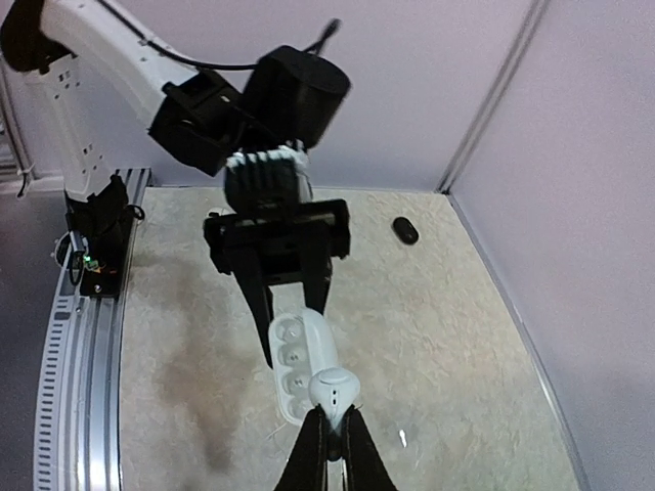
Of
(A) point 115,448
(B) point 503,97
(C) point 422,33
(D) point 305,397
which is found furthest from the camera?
(B) point 503,97

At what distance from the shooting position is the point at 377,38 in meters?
0.555

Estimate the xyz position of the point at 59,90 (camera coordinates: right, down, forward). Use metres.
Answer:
(-0.308, -0.176, 0.290)

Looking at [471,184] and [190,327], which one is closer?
[190,327]

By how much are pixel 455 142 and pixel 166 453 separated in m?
0.857

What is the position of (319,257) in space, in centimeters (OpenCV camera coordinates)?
(-0.6, 0.8, 22.1)

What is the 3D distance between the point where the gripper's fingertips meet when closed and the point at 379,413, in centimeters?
41.6

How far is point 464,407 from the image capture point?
48.7cm

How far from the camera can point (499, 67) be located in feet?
2.112

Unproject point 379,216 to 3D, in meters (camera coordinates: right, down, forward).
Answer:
(0.107, -0.059, 0.735)

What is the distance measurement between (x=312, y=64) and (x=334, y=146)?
496mm

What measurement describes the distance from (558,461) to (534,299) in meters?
0.327

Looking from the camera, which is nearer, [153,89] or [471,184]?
[153,89]

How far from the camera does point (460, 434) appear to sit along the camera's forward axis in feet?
1.492

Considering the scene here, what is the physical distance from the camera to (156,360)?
0.429m

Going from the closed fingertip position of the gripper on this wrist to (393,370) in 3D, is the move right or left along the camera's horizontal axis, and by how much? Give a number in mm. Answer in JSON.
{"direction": "right", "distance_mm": 98}

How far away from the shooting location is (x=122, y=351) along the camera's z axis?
421mm

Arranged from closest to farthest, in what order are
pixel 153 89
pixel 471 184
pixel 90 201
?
pixel 153 89 → pixel 90 201 → pixel 471 184

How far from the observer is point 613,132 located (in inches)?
16.89

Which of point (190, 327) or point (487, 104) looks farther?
point (487, 104)

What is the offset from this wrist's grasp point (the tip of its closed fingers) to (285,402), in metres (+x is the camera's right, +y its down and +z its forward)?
(-0.026, 0.036, 0.088)

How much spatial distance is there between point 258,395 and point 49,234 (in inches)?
18.88

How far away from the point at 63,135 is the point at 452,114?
0.748 m

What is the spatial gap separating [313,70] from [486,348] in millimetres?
550

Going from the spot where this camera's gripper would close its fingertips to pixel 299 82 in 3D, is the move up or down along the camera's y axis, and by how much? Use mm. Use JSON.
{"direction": "up", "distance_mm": 164}

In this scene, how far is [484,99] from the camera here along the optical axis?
70.9 cm

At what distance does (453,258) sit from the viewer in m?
0.705
